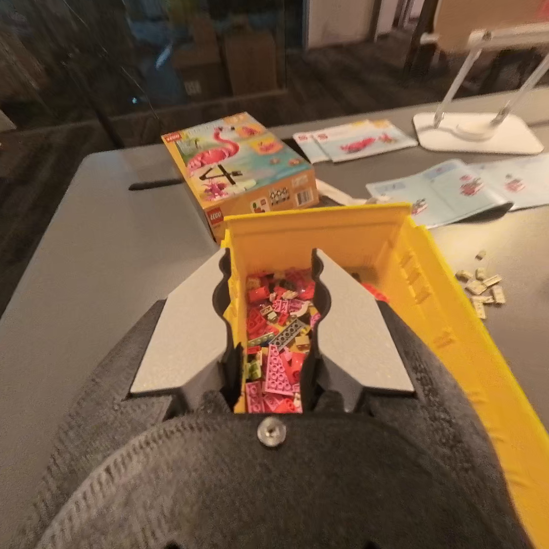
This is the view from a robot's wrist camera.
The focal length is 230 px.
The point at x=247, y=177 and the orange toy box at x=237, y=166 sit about 0.037 m from each other.
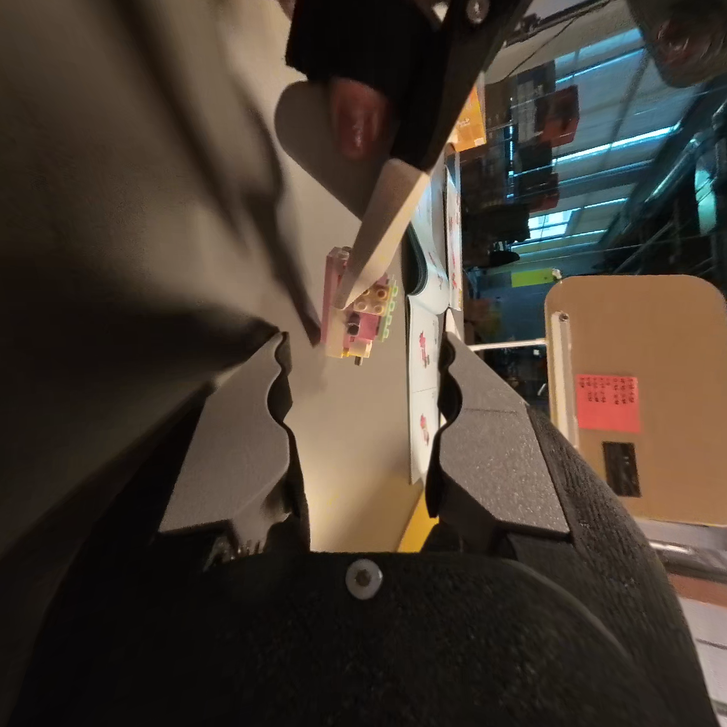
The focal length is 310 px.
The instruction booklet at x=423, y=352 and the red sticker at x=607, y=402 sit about 0.286 m from each other.
